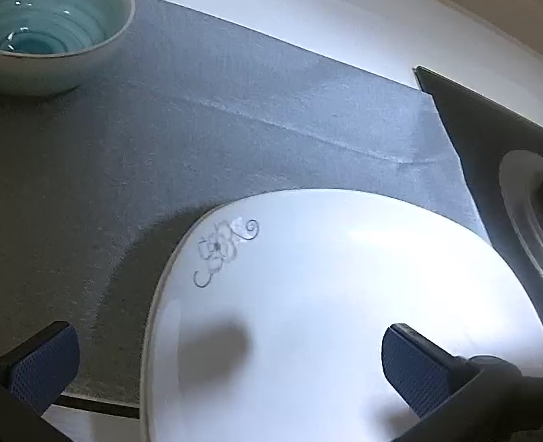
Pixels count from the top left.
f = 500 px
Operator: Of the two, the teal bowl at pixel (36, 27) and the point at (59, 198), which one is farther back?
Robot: The teal bowl at pixel (36, 27)
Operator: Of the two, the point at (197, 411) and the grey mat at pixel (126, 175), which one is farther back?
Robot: The grey mat at pixel (126, 175)
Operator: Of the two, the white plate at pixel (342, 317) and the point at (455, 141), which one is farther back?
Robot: The point at (455, 141)
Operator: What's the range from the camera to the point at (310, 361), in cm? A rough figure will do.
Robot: 23 centimetres
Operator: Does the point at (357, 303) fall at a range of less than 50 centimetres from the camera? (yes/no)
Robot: Yes
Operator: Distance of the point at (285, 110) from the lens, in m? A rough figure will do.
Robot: 0.34 metres
